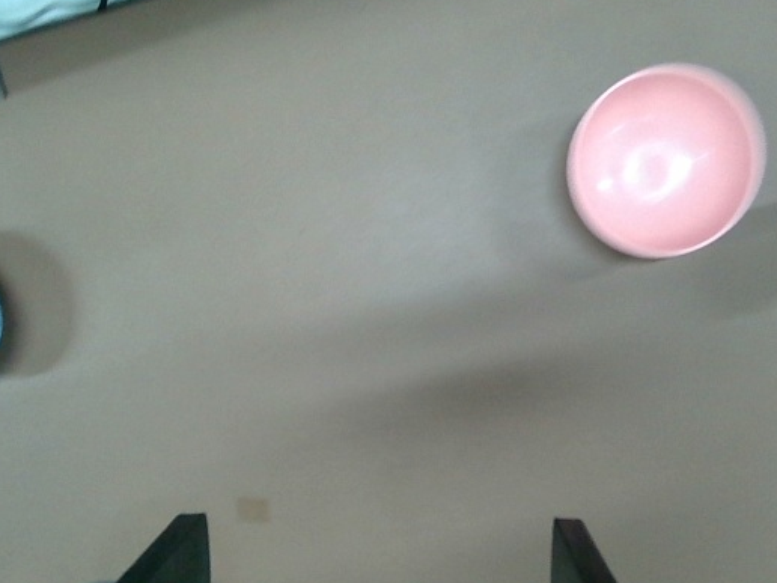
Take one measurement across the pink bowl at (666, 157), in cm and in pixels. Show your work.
Real size ~ 13.5 cm
Edges: (616, 85), (717, 237)
Apparent size = sqrt((717 - 616)**2 + (237 - 85)**2) = 182 px
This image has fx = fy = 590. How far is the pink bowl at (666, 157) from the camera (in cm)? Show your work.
Depth = focal length * real size / apparent size = 590 * 13.5 / 182 = 43.8 cm
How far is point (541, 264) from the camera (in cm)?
49.3
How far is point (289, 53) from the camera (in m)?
0.489
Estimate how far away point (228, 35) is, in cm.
49.1
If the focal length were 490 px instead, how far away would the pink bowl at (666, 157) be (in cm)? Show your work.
Depth = focal length * real size / apparent size = 490 * 13.5 / 182 = 36.3 cm
